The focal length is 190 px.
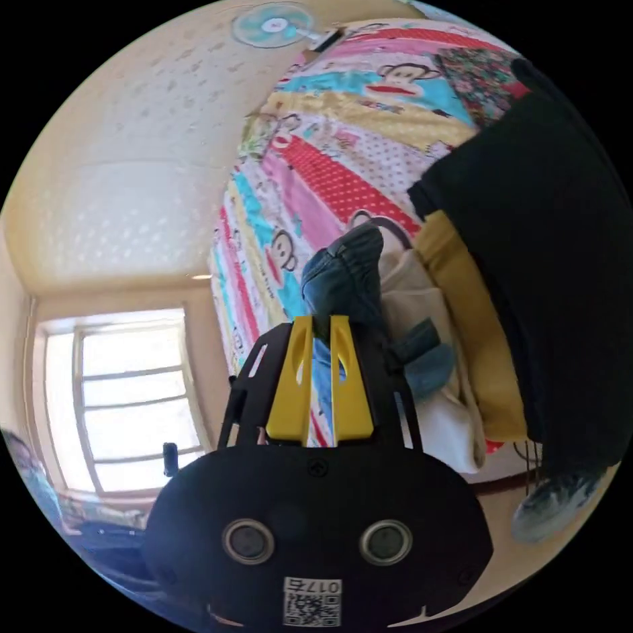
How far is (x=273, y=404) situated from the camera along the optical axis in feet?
0.219

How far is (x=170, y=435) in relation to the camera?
1.081 meters

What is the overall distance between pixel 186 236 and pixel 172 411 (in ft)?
4.693

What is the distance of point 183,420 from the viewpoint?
1.205 meters

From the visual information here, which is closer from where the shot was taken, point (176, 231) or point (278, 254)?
point (278, 254)

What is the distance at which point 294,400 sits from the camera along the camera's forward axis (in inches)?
2.70

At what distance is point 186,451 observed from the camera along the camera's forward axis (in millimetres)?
1079

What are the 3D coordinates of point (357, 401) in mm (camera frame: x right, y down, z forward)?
(16, 33, 68)

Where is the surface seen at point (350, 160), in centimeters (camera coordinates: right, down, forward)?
(6.7, -30.3, 29.1)

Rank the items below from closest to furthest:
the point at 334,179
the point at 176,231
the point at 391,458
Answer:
the point at 391,458, the point at 334,179, the point at 176,231

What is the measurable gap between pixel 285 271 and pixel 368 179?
31.8 centimetres

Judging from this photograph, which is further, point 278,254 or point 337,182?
point 278,254

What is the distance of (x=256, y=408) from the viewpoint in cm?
6.4

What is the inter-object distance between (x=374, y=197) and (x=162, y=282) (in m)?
1.915

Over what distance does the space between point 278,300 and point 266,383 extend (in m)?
0.496

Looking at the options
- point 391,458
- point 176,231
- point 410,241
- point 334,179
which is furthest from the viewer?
point 176,231

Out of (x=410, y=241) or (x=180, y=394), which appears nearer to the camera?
(x=410, y=241)

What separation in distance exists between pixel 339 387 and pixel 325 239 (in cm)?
35.6

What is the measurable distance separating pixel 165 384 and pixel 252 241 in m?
1.499

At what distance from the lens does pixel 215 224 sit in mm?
1193

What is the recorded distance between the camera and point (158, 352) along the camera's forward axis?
1358mm

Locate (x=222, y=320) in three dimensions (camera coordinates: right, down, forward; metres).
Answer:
(-0.647, 0.025, 1.202)

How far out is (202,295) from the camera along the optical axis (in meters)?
1.587
